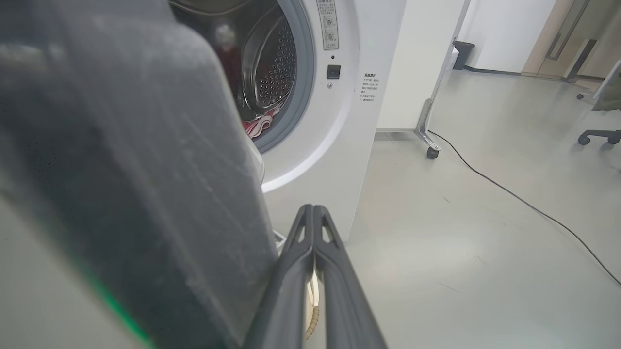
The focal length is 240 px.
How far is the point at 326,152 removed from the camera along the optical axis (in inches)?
18.18

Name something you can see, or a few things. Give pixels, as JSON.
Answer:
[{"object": "door", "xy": [258, 166]}]

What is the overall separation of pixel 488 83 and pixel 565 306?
2613 millimetres

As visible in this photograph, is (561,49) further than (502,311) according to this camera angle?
Yes

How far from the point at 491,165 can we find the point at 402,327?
0.978 meters

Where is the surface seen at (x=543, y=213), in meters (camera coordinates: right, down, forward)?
(0.869, 0.098, 0.859)

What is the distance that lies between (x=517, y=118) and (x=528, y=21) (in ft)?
5.408

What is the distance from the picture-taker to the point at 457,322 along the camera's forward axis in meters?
0.534

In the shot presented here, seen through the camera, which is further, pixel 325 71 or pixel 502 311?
pixel 502 311

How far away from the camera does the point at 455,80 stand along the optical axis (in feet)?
7.813

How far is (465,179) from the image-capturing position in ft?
3.300

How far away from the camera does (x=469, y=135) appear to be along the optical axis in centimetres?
134.3

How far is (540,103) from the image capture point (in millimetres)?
2026

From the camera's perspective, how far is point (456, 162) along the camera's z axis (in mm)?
1111

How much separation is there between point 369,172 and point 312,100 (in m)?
0.624

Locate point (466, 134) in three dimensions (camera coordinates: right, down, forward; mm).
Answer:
(894, -302, 1351)

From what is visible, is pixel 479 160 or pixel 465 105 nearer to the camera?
pixel 479 160

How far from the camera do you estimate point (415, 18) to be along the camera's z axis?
0.848m
